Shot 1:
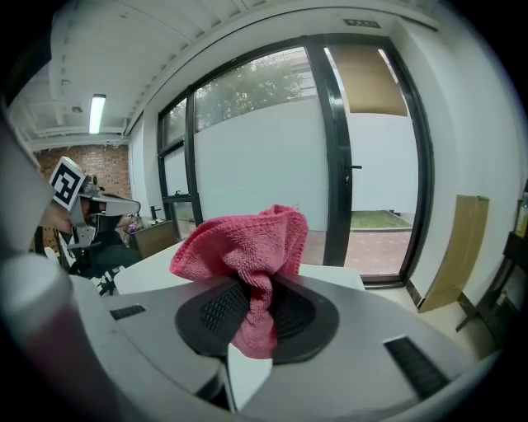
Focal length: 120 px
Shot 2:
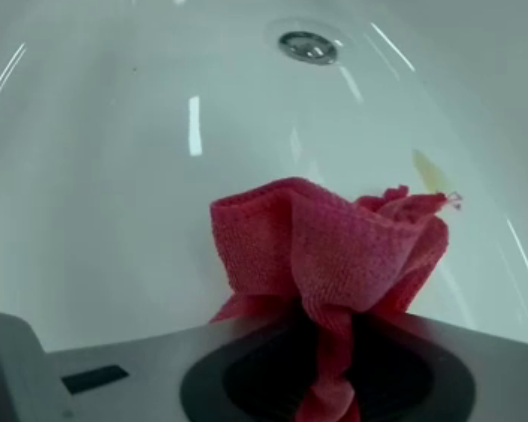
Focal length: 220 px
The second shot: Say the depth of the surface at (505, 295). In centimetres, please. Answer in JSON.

{"value_cm": 14.0}

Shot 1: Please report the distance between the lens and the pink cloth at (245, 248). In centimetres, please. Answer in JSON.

{"value_cm": 8.0}

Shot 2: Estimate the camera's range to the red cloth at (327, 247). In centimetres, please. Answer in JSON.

{"value_cm": 8.1}

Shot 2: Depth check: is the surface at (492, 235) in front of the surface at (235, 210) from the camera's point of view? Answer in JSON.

{"value": false}

